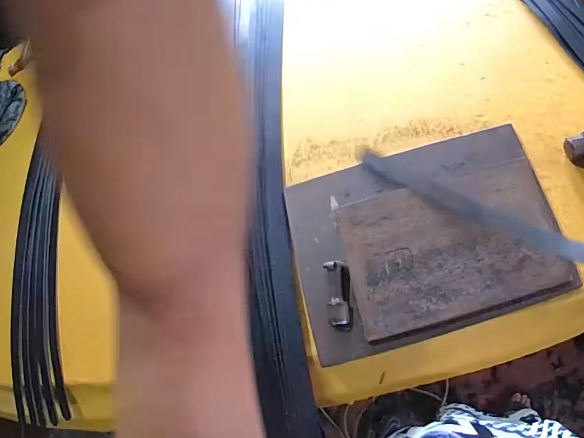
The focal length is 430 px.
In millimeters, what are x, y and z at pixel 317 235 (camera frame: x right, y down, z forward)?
(40, 26, 672)

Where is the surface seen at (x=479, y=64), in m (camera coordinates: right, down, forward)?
(0.343, -0.298, 0.730)

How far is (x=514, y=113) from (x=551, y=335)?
0.394m

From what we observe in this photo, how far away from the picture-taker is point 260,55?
890 millimetres

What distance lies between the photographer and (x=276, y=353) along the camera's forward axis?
2.010 feet

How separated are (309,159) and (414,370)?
38.9 cm

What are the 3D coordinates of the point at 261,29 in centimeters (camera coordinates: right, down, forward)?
(-9.0, -42.8, 92.9)

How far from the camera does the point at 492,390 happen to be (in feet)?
4.006

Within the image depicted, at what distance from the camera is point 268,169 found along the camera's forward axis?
75.4 centimetres

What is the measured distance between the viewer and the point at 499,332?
550 millimetres

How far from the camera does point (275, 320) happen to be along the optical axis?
63.9cm

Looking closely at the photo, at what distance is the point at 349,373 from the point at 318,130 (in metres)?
0.422

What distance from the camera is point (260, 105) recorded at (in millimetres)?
818

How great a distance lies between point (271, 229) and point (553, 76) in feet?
1.940

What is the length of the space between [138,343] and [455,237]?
520mm

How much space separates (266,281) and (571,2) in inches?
34.39

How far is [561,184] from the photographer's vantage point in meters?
0.588

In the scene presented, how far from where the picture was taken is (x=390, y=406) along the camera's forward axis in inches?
48.81
